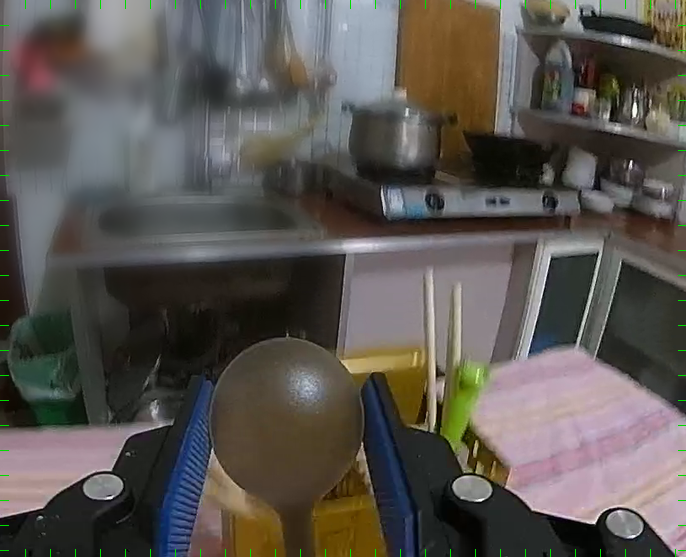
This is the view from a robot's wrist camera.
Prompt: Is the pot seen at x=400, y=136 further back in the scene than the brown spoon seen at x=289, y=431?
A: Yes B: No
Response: A

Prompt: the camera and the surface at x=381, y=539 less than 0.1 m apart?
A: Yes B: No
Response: B

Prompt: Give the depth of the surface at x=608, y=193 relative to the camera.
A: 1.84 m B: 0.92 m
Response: A

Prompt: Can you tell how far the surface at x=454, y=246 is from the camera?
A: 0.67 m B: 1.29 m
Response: B

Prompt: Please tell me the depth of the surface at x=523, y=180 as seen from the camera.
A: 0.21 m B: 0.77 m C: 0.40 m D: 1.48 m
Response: D

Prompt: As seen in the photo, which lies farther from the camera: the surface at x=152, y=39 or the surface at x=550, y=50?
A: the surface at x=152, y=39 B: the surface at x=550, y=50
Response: B

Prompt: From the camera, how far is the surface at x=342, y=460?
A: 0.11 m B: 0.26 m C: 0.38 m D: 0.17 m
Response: A

